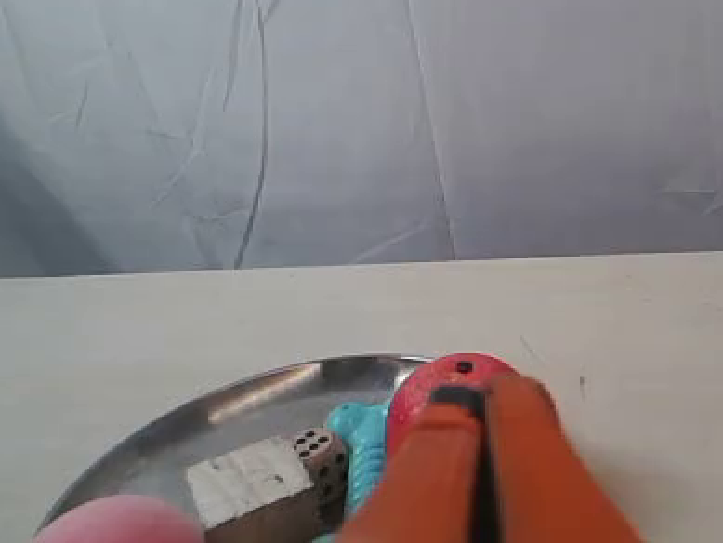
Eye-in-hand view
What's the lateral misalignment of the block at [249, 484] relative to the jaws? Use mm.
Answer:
left by 104 millimeters
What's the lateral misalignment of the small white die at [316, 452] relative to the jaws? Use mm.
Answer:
left by 83 millimeters
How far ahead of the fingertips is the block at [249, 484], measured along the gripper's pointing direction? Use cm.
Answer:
approx. 24.6 centimeters
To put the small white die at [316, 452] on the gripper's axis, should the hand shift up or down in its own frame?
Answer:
down
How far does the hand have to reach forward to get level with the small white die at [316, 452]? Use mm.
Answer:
approx. 293 millimeters
